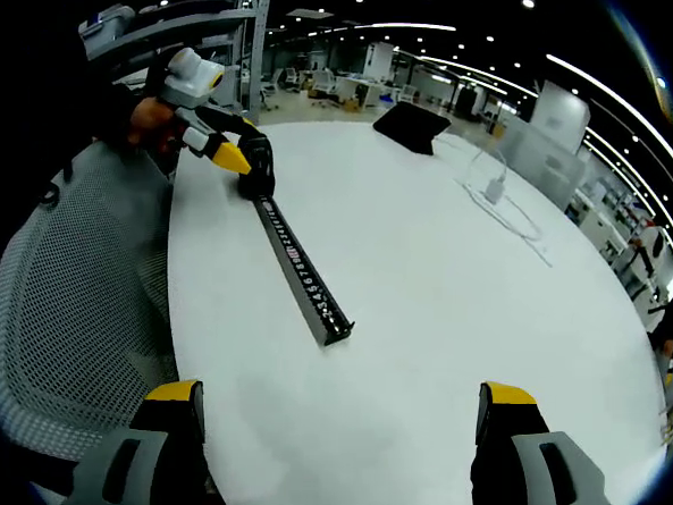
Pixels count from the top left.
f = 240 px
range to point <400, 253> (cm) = 28.5
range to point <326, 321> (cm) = 19.2
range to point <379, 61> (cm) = 414.9
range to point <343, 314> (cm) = 19.8
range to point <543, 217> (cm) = 49.5
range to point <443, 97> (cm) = 435.8
